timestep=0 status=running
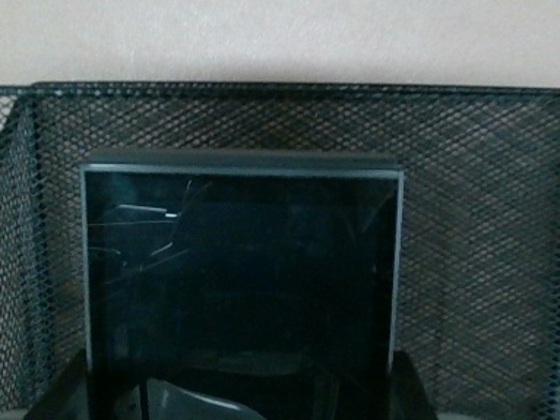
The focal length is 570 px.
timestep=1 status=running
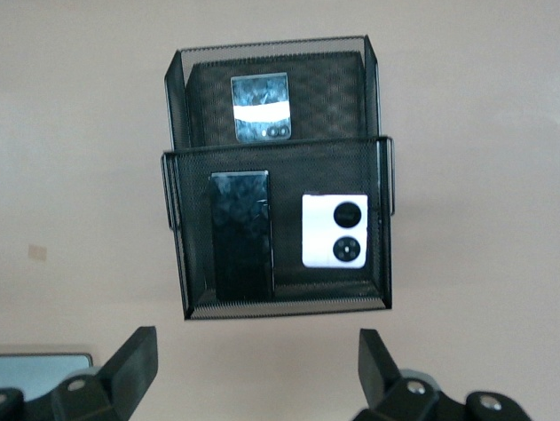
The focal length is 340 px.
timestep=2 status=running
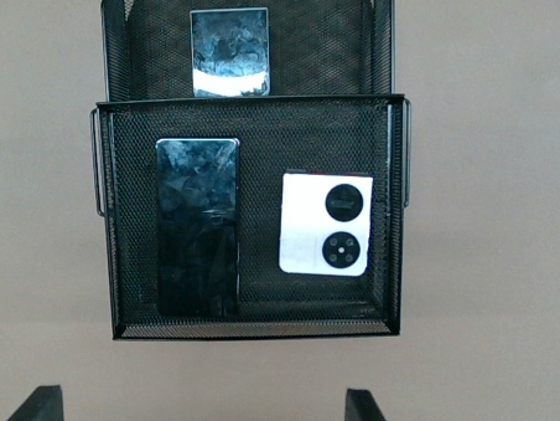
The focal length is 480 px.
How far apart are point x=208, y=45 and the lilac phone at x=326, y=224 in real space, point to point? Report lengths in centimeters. 20.0
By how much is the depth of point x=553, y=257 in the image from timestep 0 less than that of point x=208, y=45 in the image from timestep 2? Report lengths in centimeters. 18.7
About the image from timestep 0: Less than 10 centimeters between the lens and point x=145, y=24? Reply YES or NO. NO
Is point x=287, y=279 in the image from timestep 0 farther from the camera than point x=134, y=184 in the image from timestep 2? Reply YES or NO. NO
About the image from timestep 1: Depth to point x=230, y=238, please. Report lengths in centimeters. 41.2
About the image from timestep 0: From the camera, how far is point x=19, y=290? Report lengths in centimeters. 24.7
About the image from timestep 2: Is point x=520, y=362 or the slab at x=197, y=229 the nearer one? slab at x=197, y=229
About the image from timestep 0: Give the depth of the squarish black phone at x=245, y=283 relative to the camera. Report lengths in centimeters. 13.2
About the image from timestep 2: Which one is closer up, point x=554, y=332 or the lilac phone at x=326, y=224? lilac phone at x=326, y=224
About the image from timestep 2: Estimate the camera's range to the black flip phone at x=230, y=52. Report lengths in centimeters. 44.9
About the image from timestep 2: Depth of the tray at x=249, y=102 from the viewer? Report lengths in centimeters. 39.9
